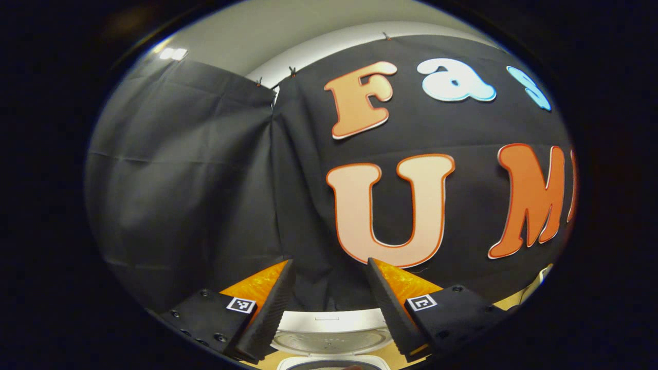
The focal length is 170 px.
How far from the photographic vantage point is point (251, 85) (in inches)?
29.50

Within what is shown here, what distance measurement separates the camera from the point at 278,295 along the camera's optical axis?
3.42 inches

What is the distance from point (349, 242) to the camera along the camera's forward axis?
473 mm

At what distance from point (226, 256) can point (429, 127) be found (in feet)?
2.636

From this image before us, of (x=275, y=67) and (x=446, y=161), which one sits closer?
(x=446, y=161)

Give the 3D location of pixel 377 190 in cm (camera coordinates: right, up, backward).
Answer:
(13.1, -0.8, -42.7)

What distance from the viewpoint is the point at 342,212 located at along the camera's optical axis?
0.499 meters

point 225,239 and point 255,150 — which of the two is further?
point 255,150

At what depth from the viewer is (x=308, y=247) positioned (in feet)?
2.036

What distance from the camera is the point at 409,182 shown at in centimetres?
36.9

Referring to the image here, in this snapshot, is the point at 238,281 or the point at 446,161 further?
the point at 238,281

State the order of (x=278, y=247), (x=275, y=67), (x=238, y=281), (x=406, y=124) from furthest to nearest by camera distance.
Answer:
1. (x=275, y=67)
2. (x=278, y=247)
3. (x=238, y=281)
4. (x=406, y=124)

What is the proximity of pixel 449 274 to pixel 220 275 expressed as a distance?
744mm

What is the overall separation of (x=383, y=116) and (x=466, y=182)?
0.305 metres

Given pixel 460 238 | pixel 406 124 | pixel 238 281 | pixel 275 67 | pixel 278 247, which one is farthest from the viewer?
pixel 275 67

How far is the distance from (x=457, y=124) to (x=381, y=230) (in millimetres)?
376

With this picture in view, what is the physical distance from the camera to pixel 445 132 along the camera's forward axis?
305 mm

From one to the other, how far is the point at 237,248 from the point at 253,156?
1.511ft

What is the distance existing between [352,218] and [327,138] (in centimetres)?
32.5

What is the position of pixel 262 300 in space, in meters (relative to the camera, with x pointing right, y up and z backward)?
(-0.040, -0.078, -0.072)

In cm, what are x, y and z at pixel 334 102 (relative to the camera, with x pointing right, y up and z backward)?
(2.4, 36.9, -55.0)

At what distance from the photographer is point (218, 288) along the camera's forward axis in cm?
39.9

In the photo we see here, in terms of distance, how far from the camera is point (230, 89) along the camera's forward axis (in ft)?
2.039
